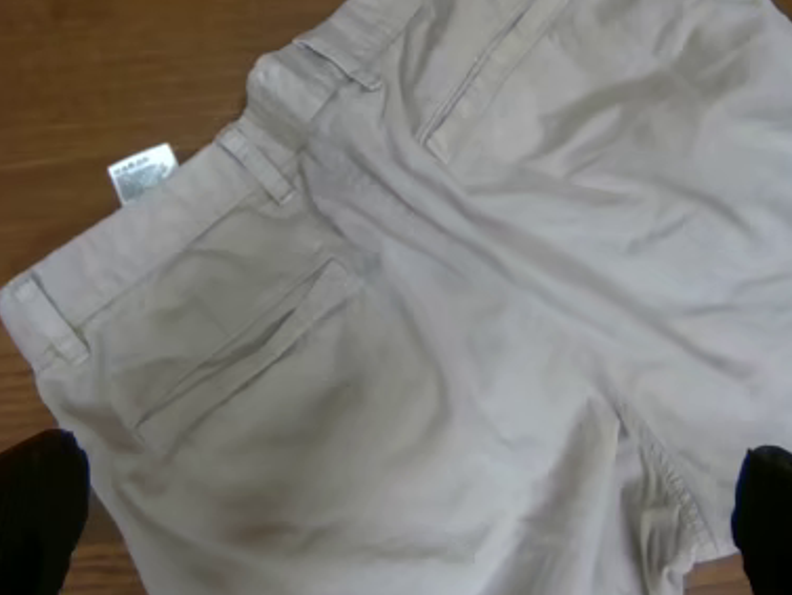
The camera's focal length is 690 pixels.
With a dark bar growing down from the image's top, would the white label located at x=141, y=171 stay uncovered longer than the stitched pocket located at x=509, y=47?
=> Yes.
From the wrist camera's view, which side of the stitched pocket located at x=509, y=47 faces away from the gripper: left or right?
=> Right.
Because of the shorts located at x=585, y=240, which side of the frame is the risky lane, right or left?
=> Right.
Which way would you flick the white label located at x=141, y=171, right or left from the camera's view, to widen its gap to the stitched pocket located at x=509, y=47?
=> Left.
